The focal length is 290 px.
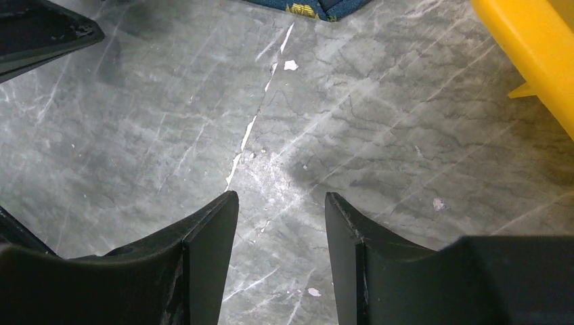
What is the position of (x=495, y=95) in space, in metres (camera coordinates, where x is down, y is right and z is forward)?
(-0.031, 0.097, 0.138)

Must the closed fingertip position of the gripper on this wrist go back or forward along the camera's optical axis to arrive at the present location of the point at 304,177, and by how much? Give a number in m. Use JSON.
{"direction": "forward", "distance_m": 0.030}

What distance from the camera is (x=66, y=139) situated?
0.832 feet

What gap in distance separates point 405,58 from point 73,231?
1.025 feet

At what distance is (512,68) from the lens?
0.134 meters

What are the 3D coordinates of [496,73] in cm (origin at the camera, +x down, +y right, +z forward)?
(-4.1, 9.6, 13.7)

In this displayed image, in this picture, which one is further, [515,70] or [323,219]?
[323,219]

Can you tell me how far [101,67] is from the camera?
226mm

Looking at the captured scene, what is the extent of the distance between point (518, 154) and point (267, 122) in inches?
5.23

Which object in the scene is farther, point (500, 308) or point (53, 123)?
point (53, 123)

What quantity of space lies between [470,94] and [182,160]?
18.3 centimetres

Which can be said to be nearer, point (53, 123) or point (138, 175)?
point (138, 175)

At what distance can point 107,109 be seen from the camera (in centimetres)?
23.0

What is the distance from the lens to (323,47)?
0.536 feet

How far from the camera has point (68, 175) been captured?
0.855ft

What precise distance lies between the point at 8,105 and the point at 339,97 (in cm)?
31.7

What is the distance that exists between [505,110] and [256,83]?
0.435ft

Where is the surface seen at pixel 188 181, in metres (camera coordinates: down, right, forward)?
(0.014, -0.075, 0.212)

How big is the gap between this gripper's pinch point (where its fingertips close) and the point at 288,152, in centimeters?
4.0

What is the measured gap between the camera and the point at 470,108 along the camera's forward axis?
143mm

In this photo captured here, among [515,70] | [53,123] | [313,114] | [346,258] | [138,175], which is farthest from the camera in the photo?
[53,123]

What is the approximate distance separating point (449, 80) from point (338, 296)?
4.51 inches

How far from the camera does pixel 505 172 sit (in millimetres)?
142

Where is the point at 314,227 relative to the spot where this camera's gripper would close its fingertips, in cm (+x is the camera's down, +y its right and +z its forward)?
(2.2, 1.9, 3.3)

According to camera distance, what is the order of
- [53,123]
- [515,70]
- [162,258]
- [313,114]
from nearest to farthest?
[162,258]
[515,70]
[313,114]
[53,123]

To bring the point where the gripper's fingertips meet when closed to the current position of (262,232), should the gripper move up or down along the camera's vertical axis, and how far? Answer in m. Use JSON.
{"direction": "down", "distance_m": 0.029}

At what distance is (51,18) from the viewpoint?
0.183 m
